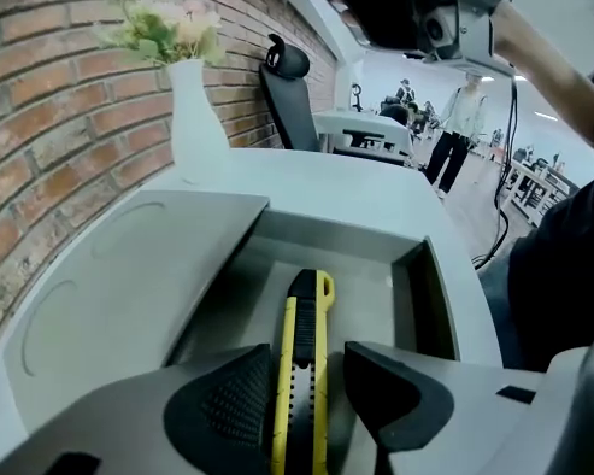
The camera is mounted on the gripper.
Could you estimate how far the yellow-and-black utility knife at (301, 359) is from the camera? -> 84 mm
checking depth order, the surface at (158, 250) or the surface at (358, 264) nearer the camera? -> The surface at (158, 250)
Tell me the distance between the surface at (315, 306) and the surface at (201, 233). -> 92 mm
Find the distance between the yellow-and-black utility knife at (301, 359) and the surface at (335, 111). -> 2153 mm
